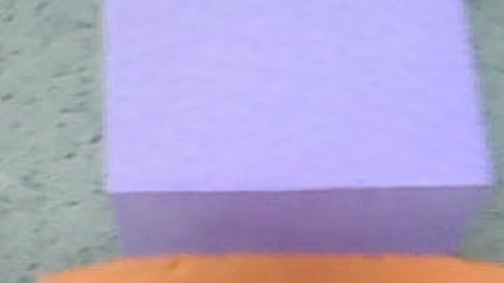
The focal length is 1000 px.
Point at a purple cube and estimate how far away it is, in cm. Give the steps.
Pixel: (296, 97)
Endpoints: (107, 66), (474, 66)
Span in pixels = 474 − 107 = 367 px
Real span ≈ 6.0 cm
Distance from the camera = focal length × real span ÷ span in pixels = 1000 × 6.0 ÷ 367 = 16.3 cm
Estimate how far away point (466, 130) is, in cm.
15.9
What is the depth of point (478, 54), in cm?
23.6
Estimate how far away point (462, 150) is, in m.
0.16
